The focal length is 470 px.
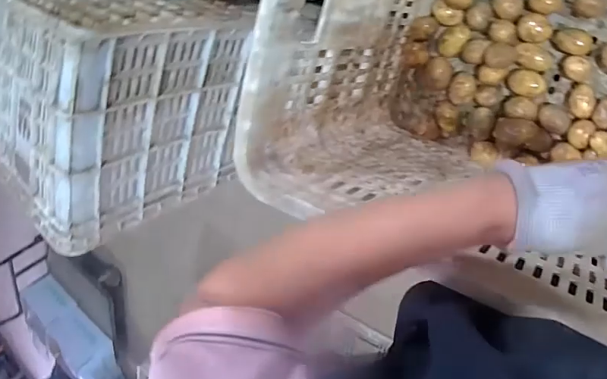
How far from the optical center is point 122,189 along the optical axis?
2.089 feet

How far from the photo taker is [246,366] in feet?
0.798

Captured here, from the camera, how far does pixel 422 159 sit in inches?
21.18

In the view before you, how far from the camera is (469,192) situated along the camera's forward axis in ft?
0.874

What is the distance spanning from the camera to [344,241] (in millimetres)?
296

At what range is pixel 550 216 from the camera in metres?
0.235

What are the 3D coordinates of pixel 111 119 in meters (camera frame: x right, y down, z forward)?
(-0.254, -0.101, 0.565)

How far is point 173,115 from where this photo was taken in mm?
659

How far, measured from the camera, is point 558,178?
0.244 metres

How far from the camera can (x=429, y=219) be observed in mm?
271
